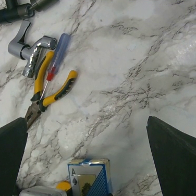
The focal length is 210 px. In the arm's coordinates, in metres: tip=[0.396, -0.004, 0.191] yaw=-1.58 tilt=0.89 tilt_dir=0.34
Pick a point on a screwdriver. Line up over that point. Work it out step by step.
Screwdriver: pixel (59, 52)
Spot straight below the gripper: (136, 102)
Gap right in the picture ≈ -0.125 m
Gap up in the picture ≈ 0.082 m
Picture right, in the arm's axes = (cos(yaw), sin(yaw)) = (cos(-1.58), sin(-1.58)) = (-0.009, -1.000)
Picture up, in the arm's axes = (-sin(yaw), cos(yaw)) = (1.000, -0.009)
Move = gap right · picture right + gap up · picture up = -0.125 · (-0.009, -1.000) + 0.082 · (1.000, -0.009) = (0.083, 0.124) m
New position = tip + move = (0.396, -0.004) + (0.083, 0.124) = (0.479, 0.120) m
Distance to move = √(0.083² + 0.124²) = 0.149 m
Lined up before moving (within 0.02 m)? 0.149 ≥ 0.02, so no
